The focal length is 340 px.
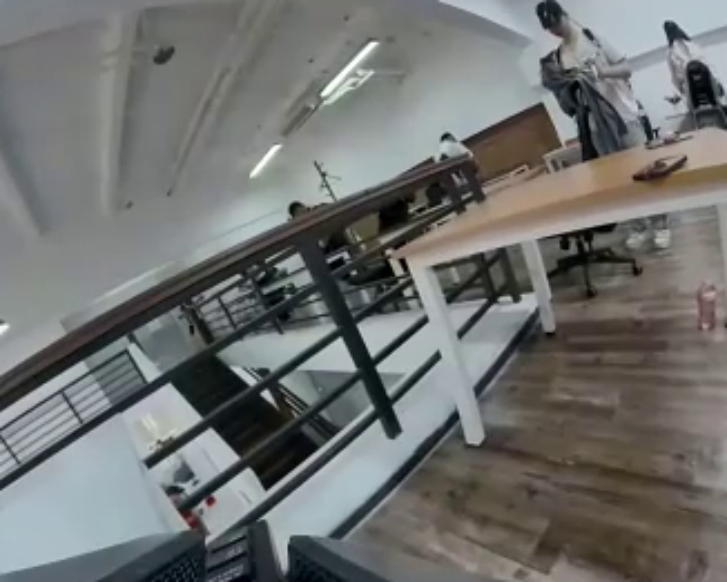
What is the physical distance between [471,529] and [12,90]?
448.5 cm

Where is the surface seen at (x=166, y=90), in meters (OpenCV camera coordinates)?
(-2.195, -2.644, 3.569)

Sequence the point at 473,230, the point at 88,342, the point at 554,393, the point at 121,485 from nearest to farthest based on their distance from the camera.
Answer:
the point at 121,485
the point at 88,342
the point at 473,230
the point at 554,393

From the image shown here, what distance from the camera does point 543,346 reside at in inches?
65.38

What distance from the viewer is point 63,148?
3.129 metres

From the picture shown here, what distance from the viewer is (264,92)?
4.875 metres

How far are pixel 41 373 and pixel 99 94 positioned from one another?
4.022 m

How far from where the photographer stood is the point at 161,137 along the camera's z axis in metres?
4.350

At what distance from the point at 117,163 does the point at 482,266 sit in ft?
15.799

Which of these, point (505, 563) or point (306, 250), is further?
point (306, 250)

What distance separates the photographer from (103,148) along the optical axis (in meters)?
3.637

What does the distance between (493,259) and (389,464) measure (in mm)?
1390

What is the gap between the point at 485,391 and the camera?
4.884 feet

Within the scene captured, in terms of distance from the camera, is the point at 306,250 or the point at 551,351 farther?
the point at 551,351

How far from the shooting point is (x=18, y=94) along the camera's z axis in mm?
2041

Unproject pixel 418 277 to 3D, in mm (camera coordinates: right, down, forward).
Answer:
(166, -42, 1086)

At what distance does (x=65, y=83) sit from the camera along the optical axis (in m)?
2.427

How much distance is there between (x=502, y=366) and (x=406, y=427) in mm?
608

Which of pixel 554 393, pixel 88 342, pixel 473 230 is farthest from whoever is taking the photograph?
pixel 554 393

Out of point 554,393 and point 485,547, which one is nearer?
point 485,547

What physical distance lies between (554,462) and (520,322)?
3.162 ft

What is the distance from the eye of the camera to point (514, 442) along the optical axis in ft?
3.688

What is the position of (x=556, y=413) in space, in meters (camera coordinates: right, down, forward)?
(0.724, 0.401, 1.185)
